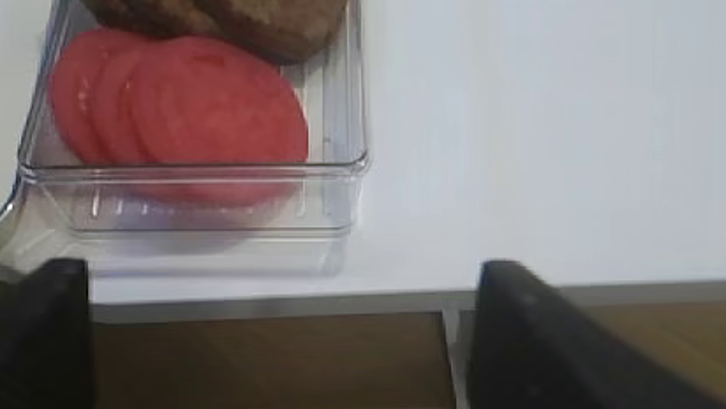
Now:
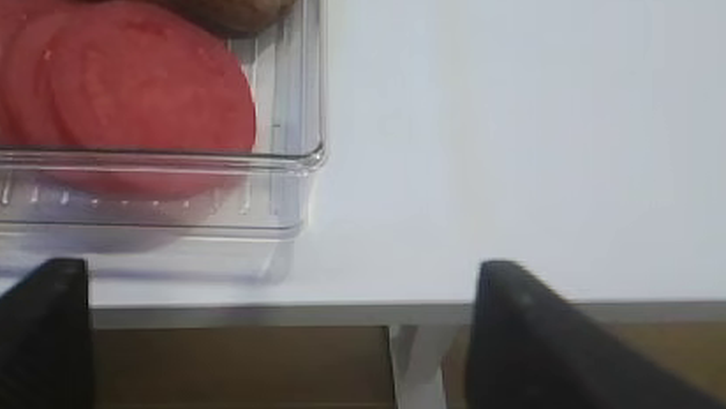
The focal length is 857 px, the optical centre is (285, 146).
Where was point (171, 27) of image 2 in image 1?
[230, 57]
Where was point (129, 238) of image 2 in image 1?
[201, 242]
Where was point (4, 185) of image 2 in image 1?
[93, 199]
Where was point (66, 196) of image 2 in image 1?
[146, 207]
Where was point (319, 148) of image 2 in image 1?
[364, 156]
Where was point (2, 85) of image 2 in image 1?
[91, 114]
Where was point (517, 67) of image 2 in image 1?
[541, 79]
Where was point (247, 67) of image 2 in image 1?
[298, 89]
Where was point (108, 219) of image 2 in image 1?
[183, 225]
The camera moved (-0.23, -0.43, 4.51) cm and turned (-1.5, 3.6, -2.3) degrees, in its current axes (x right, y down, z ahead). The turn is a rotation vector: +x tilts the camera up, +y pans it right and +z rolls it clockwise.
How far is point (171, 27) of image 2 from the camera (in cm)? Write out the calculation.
Same point in image 1: (230, 57)
Lens distortion: small
Corrected for the turn = (230, 57) rotated by (1.5, -3.6, 2.3) degrees = (180, 30)
Disparity in x = 180 − 171 = 9 px, too small to triangulate
Depth ≈ 33.5 cm
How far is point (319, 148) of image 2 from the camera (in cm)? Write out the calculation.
Same point in image 1: (364, 156)
Lens distortion: small
Corrected for the turn = (364, 156) rotated by (1.5, -3.6, 2.3) degrees = (310, 136)
Disparity in y = 136 − 148 = -12 px
Pixels from centre = 136 − 146 = -10 px
Depth = (focal length × move down − pixels from centre × move ahead) / disparity = (857 × (-0.43) − (-10) × 4.51) / (-12) = (-368.51 − (-45.1)) / (-12) = -323.41 / (-12) = 27.0 cm
